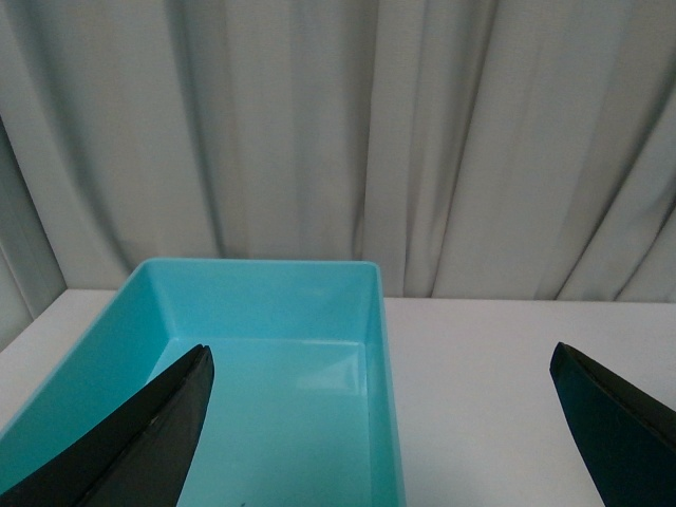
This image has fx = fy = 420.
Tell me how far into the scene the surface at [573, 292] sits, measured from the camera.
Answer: The image puts the surface at [573, 292] at a depth of 53 cm.
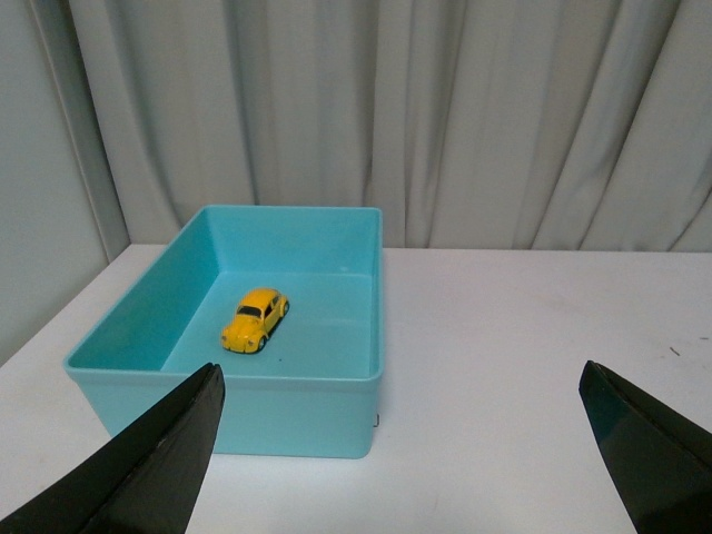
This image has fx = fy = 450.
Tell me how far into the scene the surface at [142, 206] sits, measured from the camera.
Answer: The image puts the surface at [142, 206] at a depth of 65 cm.
